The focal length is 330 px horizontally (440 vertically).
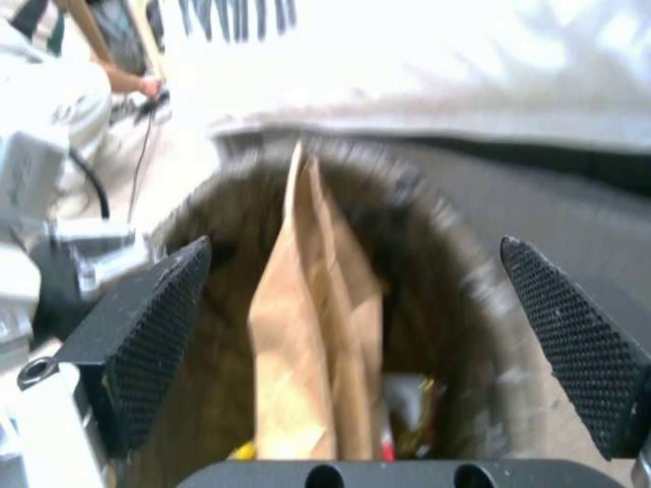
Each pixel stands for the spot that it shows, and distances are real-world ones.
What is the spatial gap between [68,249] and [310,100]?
1.820 ft

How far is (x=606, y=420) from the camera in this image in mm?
76

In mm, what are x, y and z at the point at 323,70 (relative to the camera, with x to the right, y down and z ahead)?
(-8, -257, 646)

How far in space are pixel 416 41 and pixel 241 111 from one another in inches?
21.03

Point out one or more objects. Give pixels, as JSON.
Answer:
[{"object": "brown paper", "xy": [305, 353]}]

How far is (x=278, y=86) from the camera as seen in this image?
750 mm

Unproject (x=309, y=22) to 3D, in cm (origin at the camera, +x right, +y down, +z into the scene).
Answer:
(-3.3, -31.3, 61.9)

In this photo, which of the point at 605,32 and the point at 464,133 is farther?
the point at 464,133

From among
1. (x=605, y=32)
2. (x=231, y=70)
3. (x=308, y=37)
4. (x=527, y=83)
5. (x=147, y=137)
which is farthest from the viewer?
(x=147, y=137)

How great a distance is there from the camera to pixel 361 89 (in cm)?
61.1

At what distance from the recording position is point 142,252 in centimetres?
24.5

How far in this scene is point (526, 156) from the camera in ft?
1.751

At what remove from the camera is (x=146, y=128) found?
184.5 centimetres

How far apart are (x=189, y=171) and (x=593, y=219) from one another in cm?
132.1

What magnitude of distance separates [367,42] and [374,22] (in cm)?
2.9

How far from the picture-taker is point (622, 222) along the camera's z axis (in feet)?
1.537

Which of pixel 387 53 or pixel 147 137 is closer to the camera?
pixel 387 53

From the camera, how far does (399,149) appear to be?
29.94 inches
